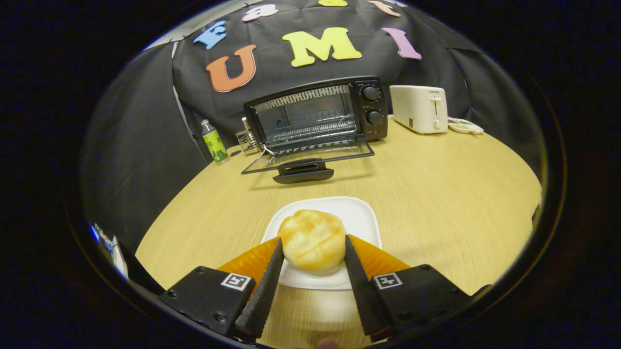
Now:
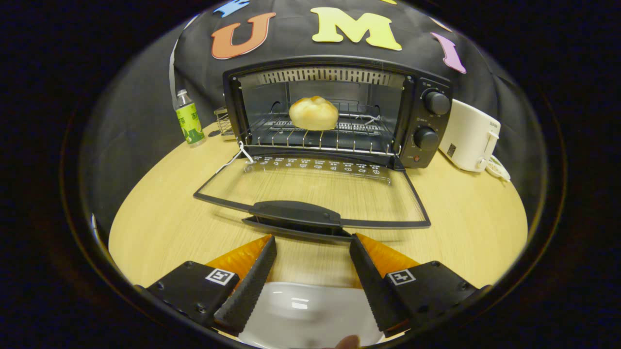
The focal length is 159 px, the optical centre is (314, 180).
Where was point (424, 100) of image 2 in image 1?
[362, 94]
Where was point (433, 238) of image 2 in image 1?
[397, 171]
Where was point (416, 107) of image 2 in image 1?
[359, 100]
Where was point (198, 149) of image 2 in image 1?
[224, 165]
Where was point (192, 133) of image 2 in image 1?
[219, 153]
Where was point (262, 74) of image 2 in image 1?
[266, 102]
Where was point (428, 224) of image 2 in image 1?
[374, 153]
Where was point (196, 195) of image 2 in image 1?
[241, 173]
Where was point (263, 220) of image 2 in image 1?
[285, 173]
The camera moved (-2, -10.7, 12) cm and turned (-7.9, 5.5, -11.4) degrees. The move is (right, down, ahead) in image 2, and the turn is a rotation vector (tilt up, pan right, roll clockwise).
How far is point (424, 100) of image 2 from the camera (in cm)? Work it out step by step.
Match in image 1: (362, 94)
Lens distortion: too large to triangulate
Depth ~ 13.9 cm
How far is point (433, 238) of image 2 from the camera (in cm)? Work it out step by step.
Match in image 1: (397, 171)
Lens distortion: too large to triangulate
Depth ~ 13.9 cm
